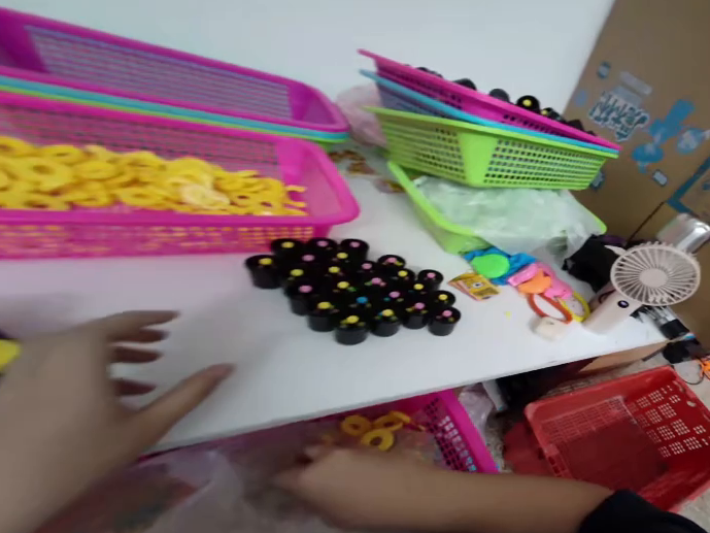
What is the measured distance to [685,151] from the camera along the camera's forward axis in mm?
384

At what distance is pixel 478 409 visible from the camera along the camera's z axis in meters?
0.841

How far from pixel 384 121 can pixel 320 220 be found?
20.7 cm

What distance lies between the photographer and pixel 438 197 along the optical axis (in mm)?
500

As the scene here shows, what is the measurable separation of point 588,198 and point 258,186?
2.023 ft

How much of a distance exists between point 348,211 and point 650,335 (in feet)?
1.625

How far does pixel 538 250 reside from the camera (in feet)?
1.614

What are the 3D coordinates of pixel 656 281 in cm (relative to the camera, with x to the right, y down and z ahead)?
(31.1, 1.6, 27.9)

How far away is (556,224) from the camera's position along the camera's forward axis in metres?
0.449

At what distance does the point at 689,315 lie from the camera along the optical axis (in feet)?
1.341

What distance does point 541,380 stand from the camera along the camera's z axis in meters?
0.940

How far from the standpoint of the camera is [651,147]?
0.461 meters

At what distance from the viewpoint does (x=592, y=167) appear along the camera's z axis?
1.535 ft

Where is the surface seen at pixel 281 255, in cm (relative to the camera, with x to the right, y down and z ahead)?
(-7.0, -1.5, 47.8)

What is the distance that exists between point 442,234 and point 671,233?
13.14 inches

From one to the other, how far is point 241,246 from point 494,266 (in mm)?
287

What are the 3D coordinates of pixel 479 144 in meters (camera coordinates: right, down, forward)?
(0.127, -0.191, 0.394)
